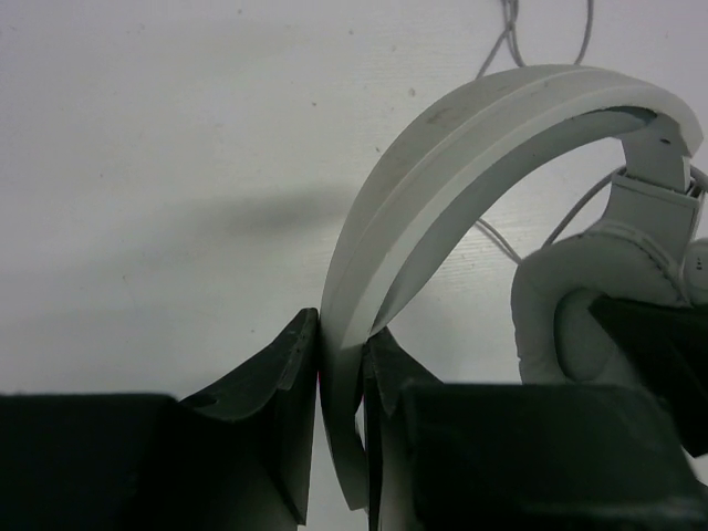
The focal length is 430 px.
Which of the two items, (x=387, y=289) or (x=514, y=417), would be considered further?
(x=387, y=289)

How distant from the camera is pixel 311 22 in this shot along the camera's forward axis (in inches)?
16.19

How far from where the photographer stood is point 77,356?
379 mm

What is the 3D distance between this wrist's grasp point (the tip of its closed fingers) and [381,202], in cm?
4.8

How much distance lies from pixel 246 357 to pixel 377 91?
0.285 m

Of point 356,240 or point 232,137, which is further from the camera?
point 232,137

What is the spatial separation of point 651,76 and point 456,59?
226 millimetres

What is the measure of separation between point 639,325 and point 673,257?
37 mm

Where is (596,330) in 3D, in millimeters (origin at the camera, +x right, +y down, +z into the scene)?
(133, 33, 238)

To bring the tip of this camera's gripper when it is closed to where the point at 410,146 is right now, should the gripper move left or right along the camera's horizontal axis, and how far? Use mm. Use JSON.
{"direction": "right", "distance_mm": 22}

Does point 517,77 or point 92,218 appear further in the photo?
point 92,218

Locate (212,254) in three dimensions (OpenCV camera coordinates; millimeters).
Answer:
(-132, -15, 397)

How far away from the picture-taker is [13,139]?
0.371 metres

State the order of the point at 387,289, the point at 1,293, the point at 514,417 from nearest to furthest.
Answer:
the point at 514,417
the point at 387,289
the point at 1,293

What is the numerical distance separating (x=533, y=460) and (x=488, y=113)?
10.5cm

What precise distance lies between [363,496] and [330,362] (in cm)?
4.7

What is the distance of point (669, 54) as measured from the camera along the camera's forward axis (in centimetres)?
47.3

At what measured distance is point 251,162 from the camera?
402 mm

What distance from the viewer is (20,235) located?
1.220 ft

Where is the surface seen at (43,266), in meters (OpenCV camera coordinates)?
(-0.275, -0.005, 0.375)

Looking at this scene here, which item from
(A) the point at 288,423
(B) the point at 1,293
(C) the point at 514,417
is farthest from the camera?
(B) the point at 1,293

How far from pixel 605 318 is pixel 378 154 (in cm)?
26.3

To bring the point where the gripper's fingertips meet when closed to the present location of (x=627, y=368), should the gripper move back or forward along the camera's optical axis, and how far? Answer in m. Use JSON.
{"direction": "forward", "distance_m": 0.069}

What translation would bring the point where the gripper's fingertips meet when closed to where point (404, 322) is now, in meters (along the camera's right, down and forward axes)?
(0.052, 0.034, 0.275)

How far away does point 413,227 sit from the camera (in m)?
0.108

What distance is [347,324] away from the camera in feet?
0.379

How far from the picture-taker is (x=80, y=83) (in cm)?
37.9
